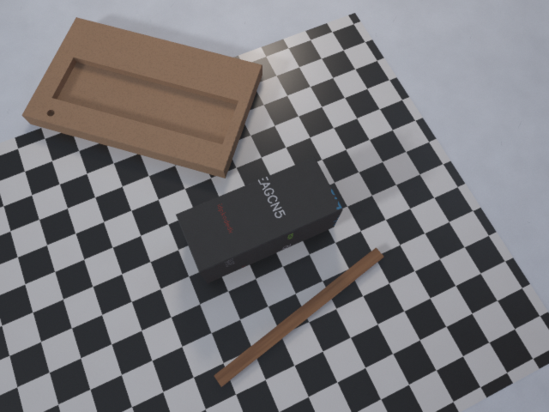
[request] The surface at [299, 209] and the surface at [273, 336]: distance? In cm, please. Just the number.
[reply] 10
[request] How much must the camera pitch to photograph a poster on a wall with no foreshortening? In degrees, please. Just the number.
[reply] 71
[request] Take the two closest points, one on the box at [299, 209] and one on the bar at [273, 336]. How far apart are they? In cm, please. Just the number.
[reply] 4
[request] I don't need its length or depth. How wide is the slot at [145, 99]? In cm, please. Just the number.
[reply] 5
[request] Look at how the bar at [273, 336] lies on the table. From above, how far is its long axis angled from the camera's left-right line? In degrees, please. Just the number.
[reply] 37
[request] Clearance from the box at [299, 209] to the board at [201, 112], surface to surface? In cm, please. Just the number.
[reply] 3
